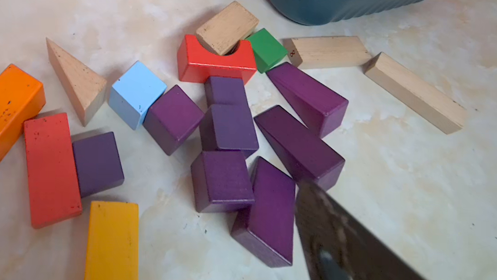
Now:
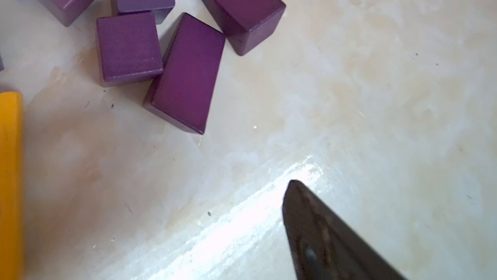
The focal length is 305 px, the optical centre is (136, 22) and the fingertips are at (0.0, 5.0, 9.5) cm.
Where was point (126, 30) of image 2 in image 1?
[224, 163]
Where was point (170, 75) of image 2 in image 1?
[257, 208]
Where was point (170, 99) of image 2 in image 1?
[260, 228]
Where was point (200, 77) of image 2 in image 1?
[281, 213]
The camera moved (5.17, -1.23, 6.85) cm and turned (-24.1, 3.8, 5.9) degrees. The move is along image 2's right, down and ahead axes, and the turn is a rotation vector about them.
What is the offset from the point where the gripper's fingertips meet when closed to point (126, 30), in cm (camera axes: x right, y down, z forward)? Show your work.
Same point in image 1: (224, 163)
Lens distortion: small
With the camera's turn undone = (224, 163) rotated by (24.1, -3.8, -5.9) degrees = (202, 17)
Disparity in x = 202 - 126 = 76 px
Pixels from centre = 202 - 136 = 66 px
Depth = (focal length * move right - pixels from centre * move ahead) / disparity = (305 * 5.17 - 66 * 6.85) / 76 = (1576.85 - 452.1) / 76 = 1124.75 / 76 = 14.8 cm
Right of the camera = (x - centre x) * depth / focal length = (126 - 136) * 14.8 / 305 = -0.5 cm
Down from the camera = (y - centre y) * depth / focal length = (30 - 22) * 14.8 / 305 = 0.4 cm
Offset = (right, down, depth) - fingertips = (-0.5, 0.4, 14.8) - (0.0, 5.0, 9.5) = (-0.5, -4.6, 5.3) cm
Between the fingers? no
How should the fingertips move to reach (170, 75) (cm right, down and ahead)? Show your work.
Same point in image 1: (257, 208)
Lens distortion: small
With the camera's turn undone = (257, 208) rotated by (24.1, -3.8, -5.9) degrees = (229, 49)
Disparity in x = 229 - 170 = 59 px
Pixels from centre = 229 - 136 = 93 px
Depth = (focal length * move right - pixels from centre * move ahead) / disparity = (305 * 5.17 - 93 * 6.85) / 59 = (1576.85 - 637.05) / 59 = 939.8 / 59 = 15.9 cm
Right of the camera ~ 1.8 cm
Down from the camera ~ 2.6 cm
Offset = (right, down, depth) - fingertips = (1.8, 2.6, 15.9) - (0.0, 5.0, 9.5) = (1.8, -2.4, 6.4) cm
Between the fingers? no
